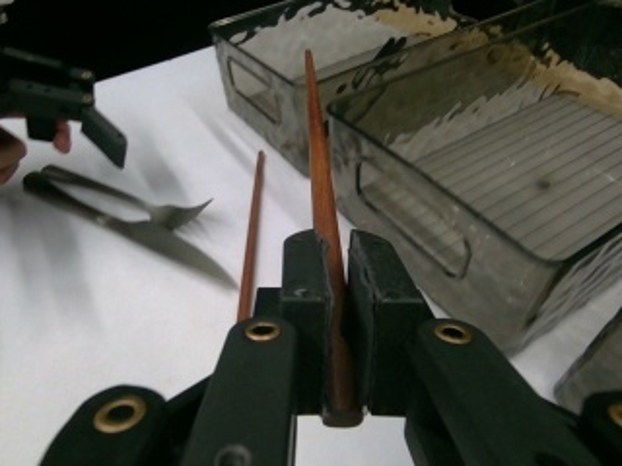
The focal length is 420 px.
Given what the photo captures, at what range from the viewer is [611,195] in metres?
0.29

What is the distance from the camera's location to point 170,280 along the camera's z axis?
264 mm

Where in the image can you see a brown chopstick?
(321,175)

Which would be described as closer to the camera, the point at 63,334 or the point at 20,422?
the point at 20,422

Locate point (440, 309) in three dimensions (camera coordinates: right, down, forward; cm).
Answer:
(7.1, 4.2, 23.6)

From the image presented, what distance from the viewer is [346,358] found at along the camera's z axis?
8.6 centimetres

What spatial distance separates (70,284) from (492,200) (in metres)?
0.29

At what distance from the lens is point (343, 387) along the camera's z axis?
0.270ft

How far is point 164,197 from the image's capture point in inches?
12.71

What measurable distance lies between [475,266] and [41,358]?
0.778ft

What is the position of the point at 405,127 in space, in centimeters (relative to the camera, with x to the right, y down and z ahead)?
(6.6, -7.5, 30.0)

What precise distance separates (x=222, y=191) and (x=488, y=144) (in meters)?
0.21

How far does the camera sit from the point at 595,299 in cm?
23.5

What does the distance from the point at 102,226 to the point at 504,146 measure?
0.31 metres

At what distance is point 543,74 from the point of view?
35.3 cm

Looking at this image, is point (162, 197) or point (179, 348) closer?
point (179, 348)

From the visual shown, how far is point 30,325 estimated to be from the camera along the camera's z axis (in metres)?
0.25

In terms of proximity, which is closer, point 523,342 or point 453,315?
point 523,342
